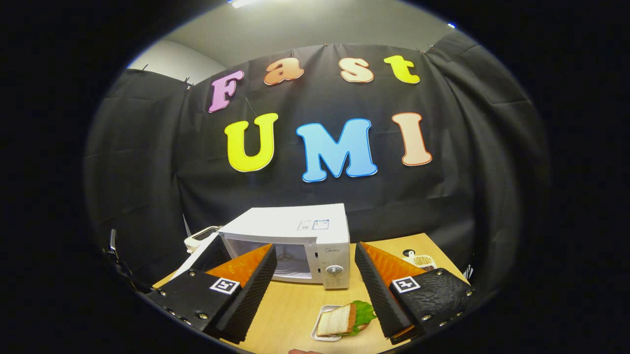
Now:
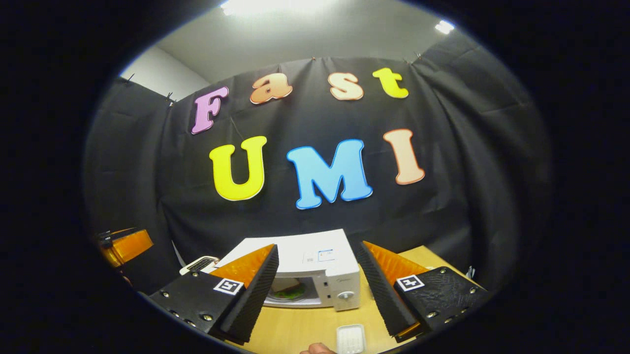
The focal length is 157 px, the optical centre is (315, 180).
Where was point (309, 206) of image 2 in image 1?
[314, 180]
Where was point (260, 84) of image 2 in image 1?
[273, 67]
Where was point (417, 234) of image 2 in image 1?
[419, 220]
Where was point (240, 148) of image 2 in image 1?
[253, 124]
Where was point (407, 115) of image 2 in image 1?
[417, 100]
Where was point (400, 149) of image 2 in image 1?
[408, 131]
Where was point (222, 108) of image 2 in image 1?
[237, 89]
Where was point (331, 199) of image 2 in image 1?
[337, 174]
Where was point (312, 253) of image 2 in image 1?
[309, 222]
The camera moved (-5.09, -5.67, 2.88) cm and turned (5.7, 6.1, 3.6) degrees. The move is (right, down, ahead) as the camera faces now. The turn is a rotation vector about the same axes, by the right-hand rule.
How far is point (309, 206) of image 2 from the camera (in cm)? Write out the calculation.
Match in image 1: (314, 180)
Lens distortion: small
Corrected for the turn = (314, 180) rotated by (-5.7, -6.1, -3.6) degrees = (298, 196)
Parallax in x = 298 - 309 = -11 px
Pixels from centre = 298 - 315 = -17 px
Depth = (focal length * move right - pixels from centre * move ahead) / parallax = (157 * (-5.09) - (-17) * 2.88) / (-11) = (-799.13 - (-48.96)) / (-11) = -750.17 / (-11) = 68.2 cm
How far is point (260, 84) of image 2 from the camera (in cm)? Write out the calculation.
Match in image 1: (273, 67)
Lens distortion: too large to triangulate
Depth by eye ≈ 66.8 cm
